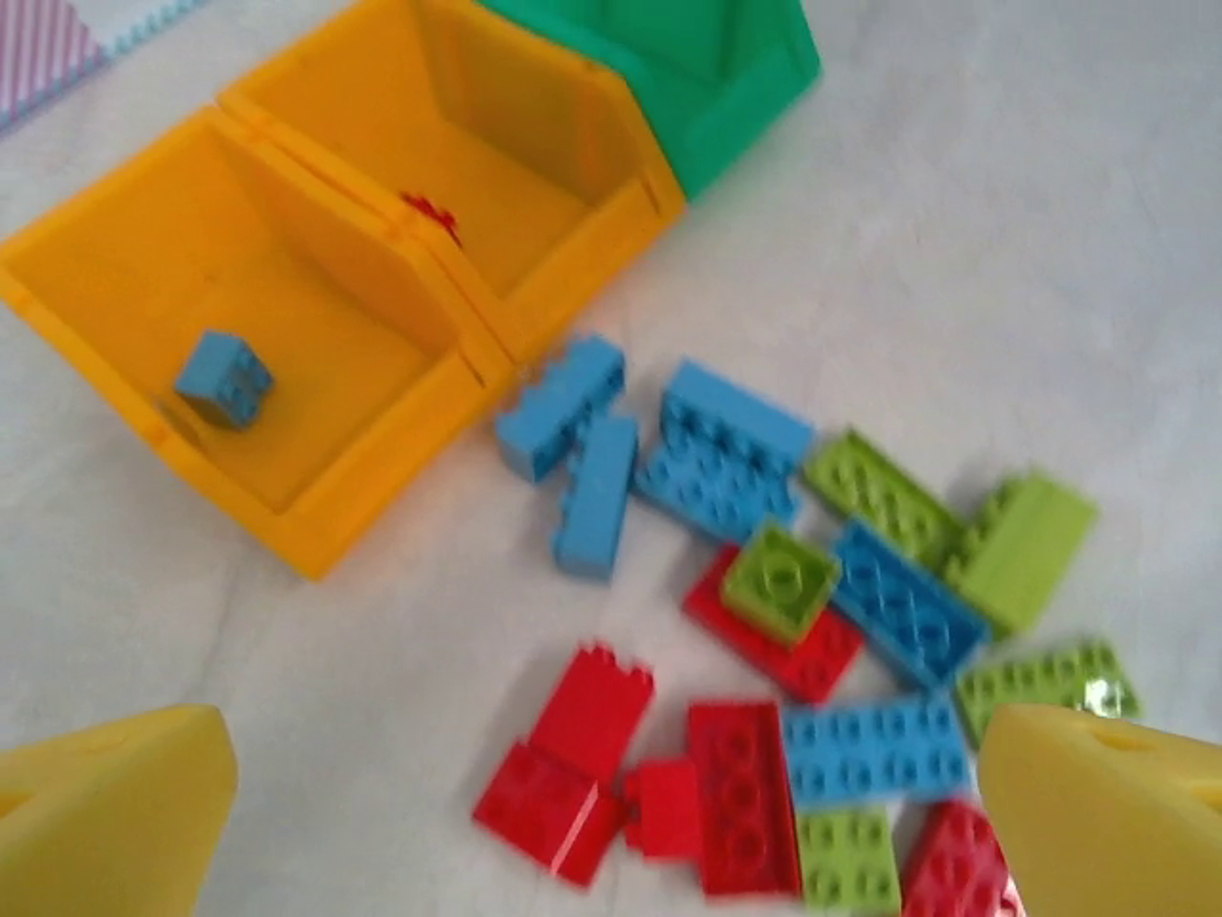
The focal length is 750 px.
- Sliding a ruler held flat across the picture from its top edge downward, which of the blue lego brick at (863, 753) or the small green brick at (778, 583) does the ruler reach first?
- the small green brick
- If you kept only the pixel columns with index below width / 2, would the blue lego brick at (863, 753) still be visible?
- no
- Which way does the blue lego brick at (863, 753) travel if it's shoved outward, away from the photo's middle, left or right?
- right
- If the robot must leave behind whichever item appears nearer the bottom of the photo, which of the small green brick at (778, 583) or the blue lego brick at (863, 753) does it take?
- the small green brick
